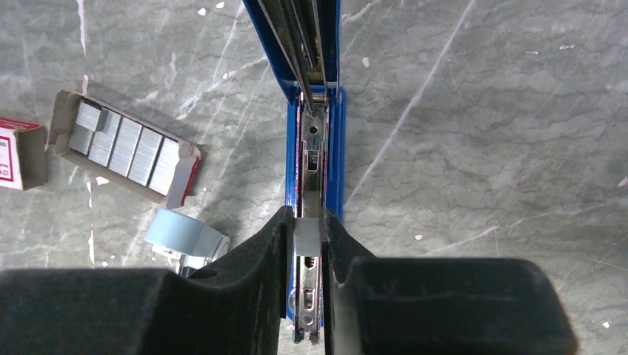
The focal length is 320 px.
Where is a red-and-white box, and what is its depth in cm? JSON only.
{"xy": [22, 134], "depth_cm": 18.5}
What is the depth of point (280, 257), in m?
0.100
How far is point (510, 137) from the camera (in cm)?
18.0
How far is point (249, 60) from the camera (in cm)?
18.0
